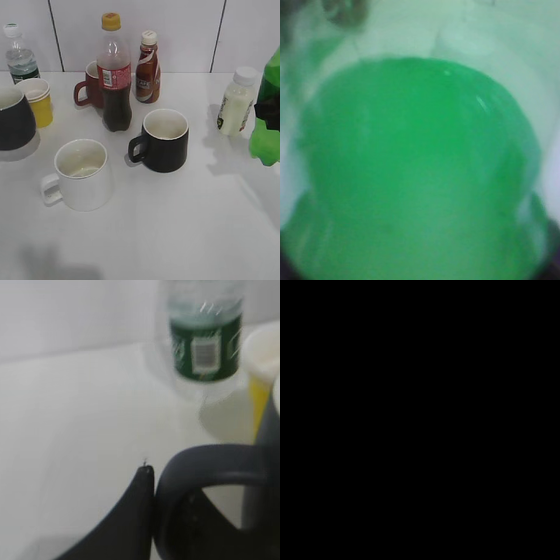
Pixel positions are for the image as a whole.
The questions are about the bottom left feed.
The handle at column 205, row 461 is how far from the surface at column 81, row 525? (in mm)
Roughly 129 mm.

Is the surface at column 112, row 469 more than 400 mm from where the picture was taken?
No.

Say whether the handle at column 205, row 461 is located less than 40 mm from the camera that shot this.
No.

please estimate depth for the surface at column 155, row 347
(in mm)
Roughly 351 mm.

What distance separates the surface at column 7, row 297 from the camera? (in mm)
Roughly 322 mm.

